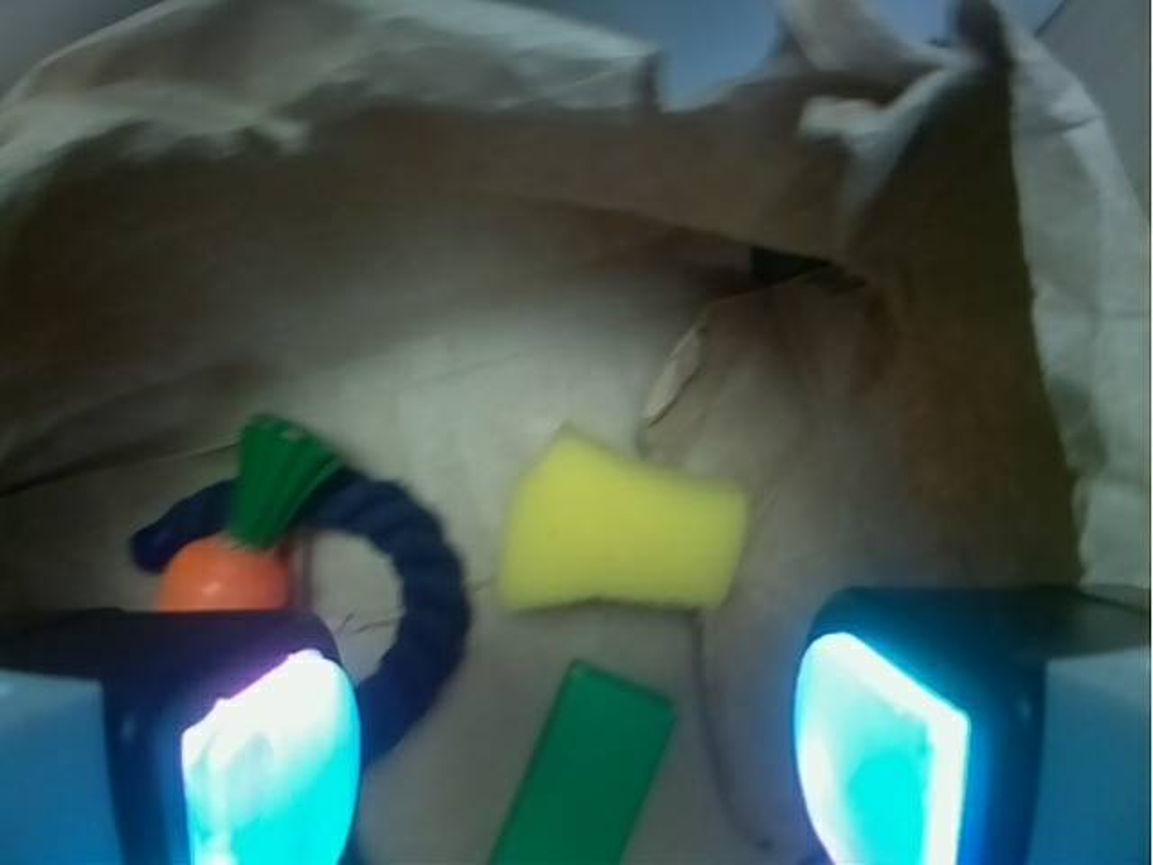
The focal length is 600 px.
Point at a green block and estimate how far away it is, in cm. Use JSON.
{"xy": [586, 783], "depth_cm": 14.5}
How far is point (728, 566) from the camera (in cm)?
12.9
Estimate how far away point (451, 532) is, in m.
0.164
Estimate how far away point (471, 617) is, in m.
0.163
